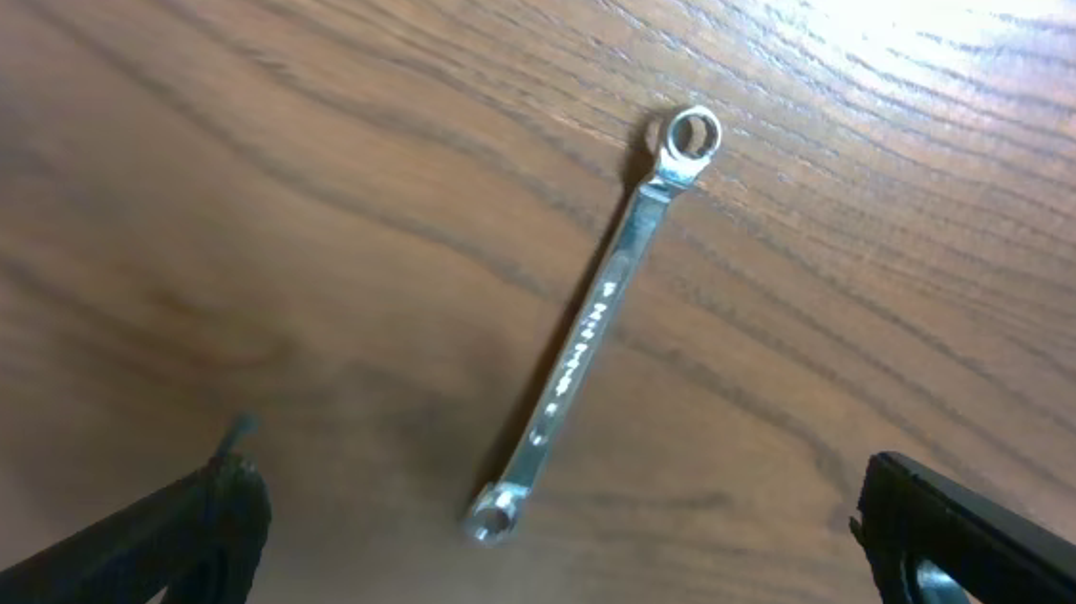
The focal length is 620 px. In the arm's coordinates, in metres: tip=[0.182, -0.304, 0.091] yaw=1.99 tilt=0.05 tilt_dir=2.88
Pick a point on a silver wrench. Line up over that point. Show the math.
Silver wrench: pixel (685, 146)
Spot straight below the gripper: (550, 262)
Gap right in the image ≈ 0.037 m
Gap up in the image ≈ 0.037 m
Image right, in the arm's axes = (cos(yaw), sin(yaw)) = (cos(1.99), sin(1.99)) = (-0.407, 0.913)
Image up, in the arm's axes = (-sin(yaw), cos(yaw)) = (-0.913, -0.407)
Move = gap right × image right + gap up × image up = 0.037 × (-0.407, 0.913) + 0.037 × (-0.913, -0.407) = (-0.049, 0.019) m
New position = tip + move = (0.182, -0.304) + (-0.049, 0.019) = (0.133, -0.285) m
Distance to move = √((-0.049)² + 0.019²) = 0.053 m
Lined up to begin with (within 0.02 m)? 0.053 ≥ 0.02, so no
